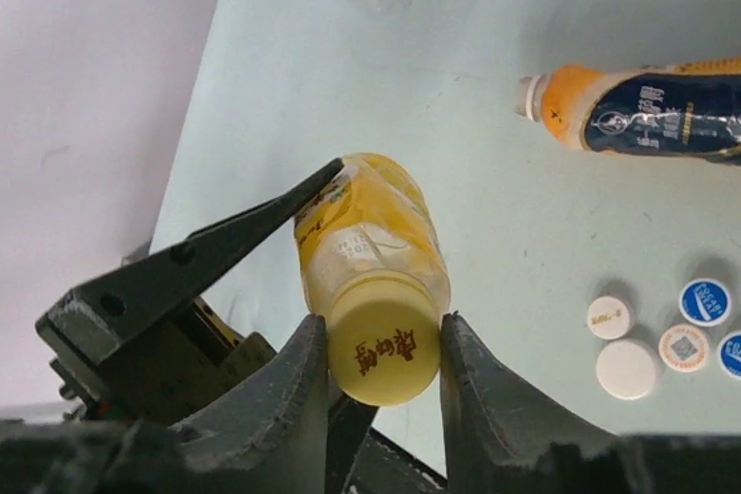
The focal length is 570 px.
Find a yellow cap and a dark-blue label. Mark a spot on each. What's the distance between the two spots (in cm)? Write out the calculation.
Yellow cap: at (383, 320), depth ~ 13.4 cm
Dark-blue label: at (711, 117), depth ~ 31.3 cm
Offset in the image plane ~ 20.1 cm
Depth offset = 31.3 - 13.4 = 17.9 cm
Straight-line distance = sqrt(offset in the image plane**2 + depth offset**2) = sqrt(20.1**2 + 17.9**2) = 26.9 cm
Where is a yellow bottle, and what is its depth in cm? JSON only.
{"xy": [387, 274], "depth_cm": 14.1}
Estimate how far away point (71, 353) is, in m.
0.160
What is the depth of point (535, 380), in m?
0.416
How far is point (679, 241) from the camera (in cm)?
36.7
